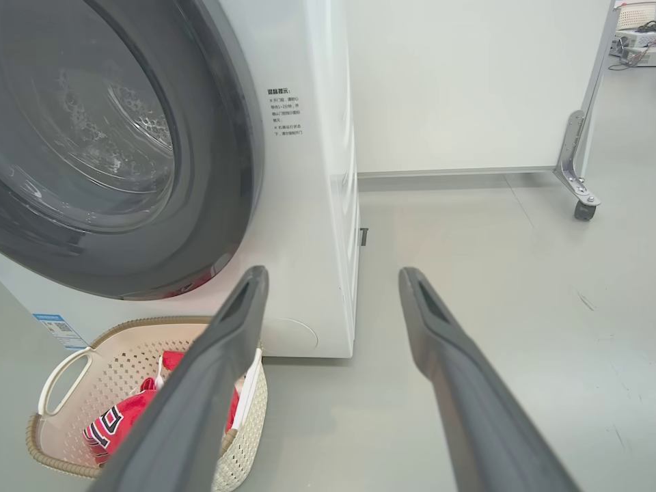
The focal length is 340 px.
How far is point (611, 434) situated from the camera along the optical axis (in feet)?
1.410

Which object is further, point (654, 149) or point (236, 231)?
point (654, 149)

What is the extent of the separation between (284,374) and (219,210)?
0.327 meters

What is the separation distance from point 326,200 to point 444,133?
62.3cm

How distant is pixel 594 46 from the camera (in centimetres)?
70.1

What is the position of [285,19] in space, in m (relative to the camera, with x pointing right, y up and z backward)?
(-0.033, 0.173, -0.253)

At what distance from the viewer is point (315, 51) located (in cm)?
27.1

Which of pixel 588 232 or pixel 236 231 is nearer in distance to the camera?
pixel 236 231

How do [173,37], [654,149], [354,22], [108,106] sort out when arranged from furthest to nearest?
1. [654,149]
2. [354,22]
3. [108,106]
4. [173,37]

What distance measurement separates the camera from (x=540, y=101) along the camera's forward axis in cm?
78.2

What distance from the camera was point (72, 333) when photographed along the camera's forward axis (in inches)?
21.55

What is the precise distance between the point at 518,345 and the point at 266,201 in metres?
0.466

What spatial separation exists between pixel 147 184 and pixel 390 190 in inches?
28.54

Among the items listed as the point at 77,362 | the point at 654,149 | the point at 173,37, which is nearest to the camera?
the point at 173,37

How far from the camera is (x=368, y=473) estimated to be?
1.381 feet

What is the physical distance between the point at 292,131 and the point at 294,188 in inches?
2.34

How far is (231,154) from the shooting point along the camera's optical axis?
28.9 cm

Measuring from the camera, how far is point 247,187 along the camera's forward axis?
31.1 centimetres

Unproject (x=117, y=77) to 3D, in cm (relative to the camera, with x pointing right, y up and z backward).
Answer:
(-19.7, 15.7, -30.1)

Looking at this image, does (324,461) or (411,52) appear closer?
(324,461)

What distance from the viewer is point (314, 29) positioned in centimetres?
26.6

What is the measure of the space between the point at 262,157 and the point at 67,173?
0.823 feet

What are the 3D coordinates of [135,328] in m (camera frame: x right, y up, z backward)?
(-0.285, -0.122, -0.485)
